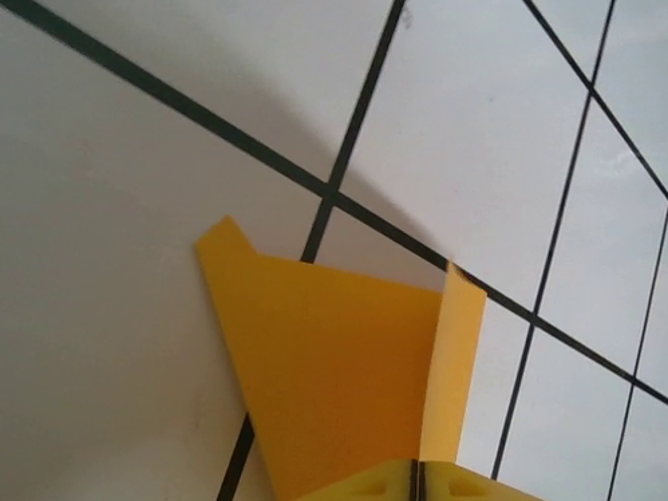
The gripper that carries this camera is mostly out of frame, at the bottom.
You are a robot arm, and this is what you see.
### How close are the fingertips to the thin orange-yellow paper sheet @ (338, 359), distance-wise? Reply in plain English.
Estimated at 4.6 cm.

